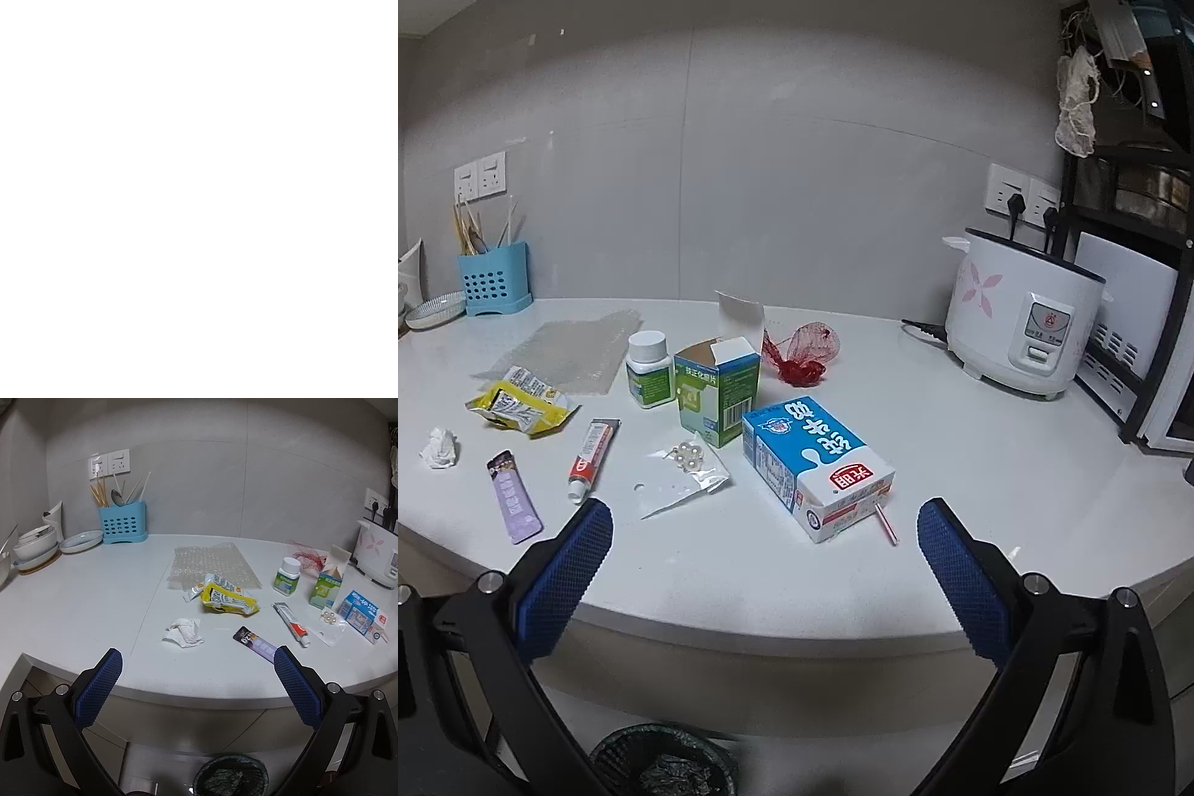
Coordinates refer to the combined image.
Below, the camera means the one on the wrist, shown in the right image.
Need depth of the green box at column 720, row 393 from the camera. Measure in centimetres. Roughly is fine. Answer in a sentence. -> The range from the camera to the green box at column 720, row 393 is 29 cm.
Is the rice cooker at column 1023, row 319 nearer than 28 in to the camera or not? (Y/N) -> Y.
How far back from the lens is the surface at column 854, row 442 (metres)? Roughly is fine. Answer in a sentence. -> The surface at column 854, row 442 appears at a camera distance of 0.27 m.
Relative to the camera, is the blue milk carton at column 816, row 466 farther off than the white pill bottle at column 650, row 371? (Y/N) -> N.
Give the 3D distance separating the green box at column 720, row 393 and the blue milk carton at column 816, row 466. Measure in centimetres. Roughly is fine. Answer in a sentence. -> Taking depth into account, the green box at column 720, row 393 and the blue milk carton at column 816, row 466 are 10 cm apart.
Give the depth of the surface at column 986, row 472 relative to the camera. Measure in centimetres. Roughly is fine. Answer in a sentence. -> From the lens, the surface at column 986, row 472 is about 32 cm away.
